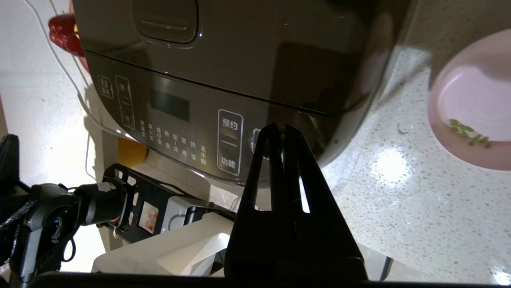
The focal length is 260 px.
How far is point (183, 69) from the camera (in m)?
0.165
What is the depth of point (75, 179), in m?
0.738
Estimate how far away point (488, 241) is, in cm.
27.7
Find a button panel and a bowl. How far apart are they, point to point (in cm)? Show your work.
Button panel: at (229, 142), depth ~ 17.2 cm
Bowl: at (475, 99), depth ~ 25.6 cm
Difference across the image ~ 24.4 cm
Depth difference = 25.6 - 17.2 = 8.4 cm
Straight-line distance = sqrt(difference across the image**2 + depth difference**2) = sqrt(24.4**2 + 8.4**2) = 25.8 cm
